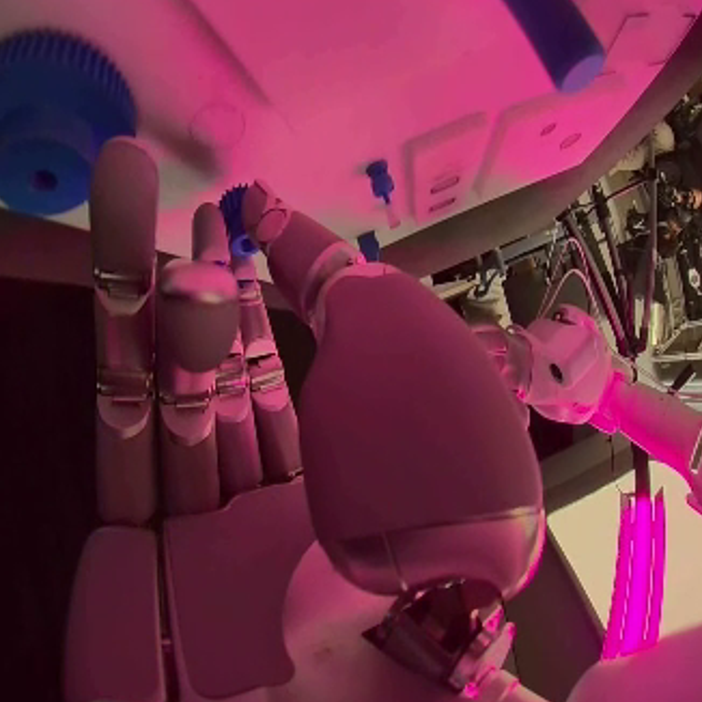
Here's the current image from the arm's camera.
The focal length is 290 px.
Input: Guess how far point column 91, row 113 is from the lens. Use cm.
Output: 4.7cm
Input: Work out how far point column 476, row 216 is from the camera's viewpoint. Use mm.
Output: 334mm
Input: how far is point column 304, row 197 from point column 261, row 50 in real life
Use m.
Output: 0.102m
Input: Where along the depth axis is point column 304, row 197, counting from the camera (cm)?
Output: 16.6cm
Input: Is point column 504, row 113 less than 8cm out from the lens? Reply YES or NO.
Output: NO
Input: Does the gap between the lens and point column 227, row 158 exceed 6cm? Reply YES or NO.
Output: YES
